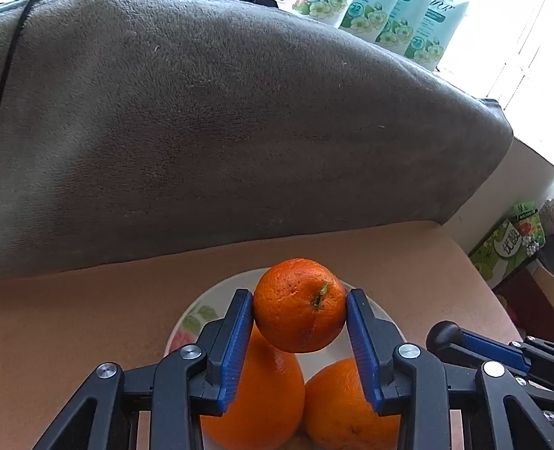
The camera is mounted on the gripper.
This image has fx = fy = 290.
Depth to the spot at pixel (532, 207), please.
Around 19.8in.
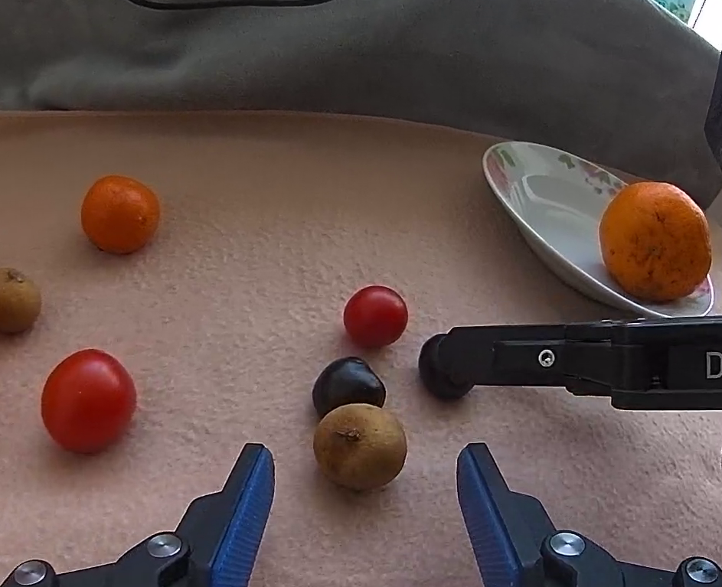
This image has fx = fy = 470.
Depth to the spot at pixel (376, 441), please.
Around 5.0in.
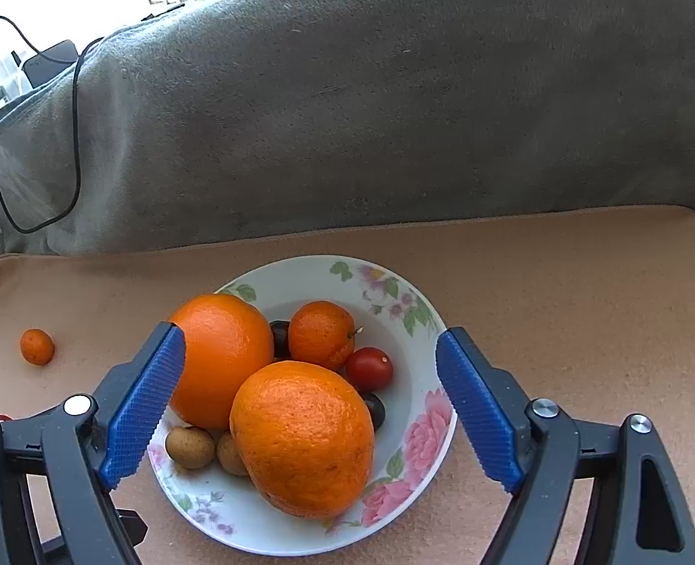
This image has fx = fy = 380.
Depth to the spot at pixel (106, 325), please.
Around 11.2in.
